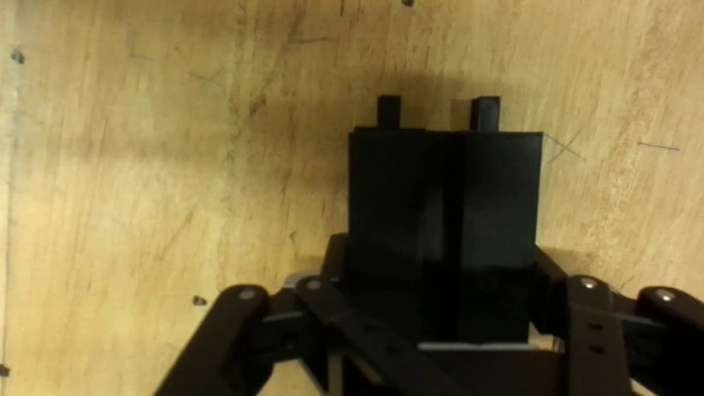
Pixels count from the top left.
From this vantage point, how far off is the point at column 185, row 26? 5.8 inches
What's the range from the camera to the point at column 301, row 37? 5.9 inches
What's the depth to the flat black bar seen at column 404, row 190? 5.4 inches
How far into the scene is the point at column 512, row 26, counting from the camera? 5.9 inches
